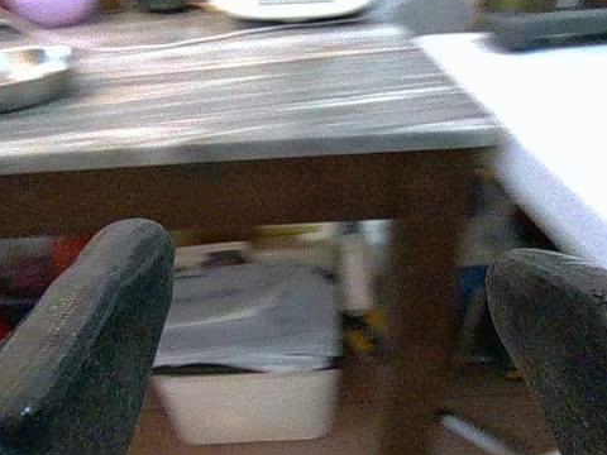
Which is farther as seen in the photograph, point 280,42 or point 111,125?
point 280,42

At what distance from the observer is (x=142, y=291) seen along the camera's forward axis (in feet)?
0.27

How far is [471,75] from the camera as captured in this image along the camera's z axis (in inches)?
20.28

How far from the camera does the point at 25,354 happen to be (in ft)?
0.20

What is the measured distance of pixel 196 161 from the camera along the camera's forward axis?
383 millimetres

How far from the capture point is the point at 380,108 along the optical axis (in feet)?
1.36

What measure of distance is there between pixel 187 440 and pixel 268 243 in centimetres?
41.7

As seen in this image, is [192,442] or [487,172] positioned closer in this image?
[487,172]

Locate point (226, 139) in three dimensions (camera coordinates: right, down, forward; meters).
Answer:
(-0.057, -0.065, 0.375)

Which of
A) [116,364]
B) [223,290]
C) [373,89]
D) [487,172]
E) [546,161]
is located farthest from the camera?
[223,290]

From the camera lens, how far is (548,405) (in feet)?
0.27

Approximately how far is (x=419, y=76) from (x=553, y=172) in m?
0.20

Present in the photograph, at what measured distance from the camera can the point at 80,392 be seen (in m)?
0.06

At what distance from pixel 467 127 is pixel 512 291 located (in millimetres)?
303

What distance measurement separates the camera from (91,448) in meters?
0.07

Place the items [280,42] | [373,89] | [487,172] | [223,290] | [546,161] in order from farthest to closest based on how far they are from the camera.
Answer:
[223,290]
[280,42]
[373,89]
[487,172]
[546,161]

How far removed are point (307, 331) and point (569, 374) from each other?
2.659 ft

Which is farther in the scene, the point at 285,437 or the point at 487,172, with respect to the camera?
the point at 285,437

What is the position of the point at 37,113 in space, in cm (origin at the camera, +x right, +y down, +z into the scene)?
(-23.5, -10.1, 44.7)

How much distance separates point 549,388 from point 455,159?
13.05 inches

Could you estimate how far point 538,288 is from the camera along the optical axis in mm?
90

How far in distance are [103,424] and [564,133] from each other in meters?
0.38

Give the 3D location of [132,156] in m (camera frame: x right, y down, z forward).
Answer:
(-0.127, -0.053, 0.378)
